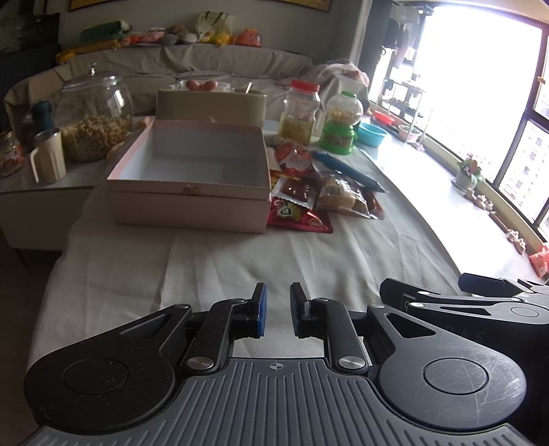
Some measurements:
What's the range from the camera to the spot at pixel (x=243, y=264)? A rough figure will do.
roughly 28 centimeters

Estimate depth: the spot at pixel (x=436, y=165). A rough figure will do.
roughly 258 centimeters

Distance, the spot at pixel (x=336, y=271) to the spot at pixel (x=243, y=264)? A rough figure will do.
roughly 11 centimeters

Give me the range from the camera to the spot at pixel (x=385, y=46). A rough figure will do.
roughly 222 centimeters

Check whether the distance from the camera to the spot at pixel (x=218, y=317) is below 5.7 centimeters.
no

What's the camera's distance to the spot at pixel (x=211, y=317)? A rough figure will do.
roughly 9 centimeters

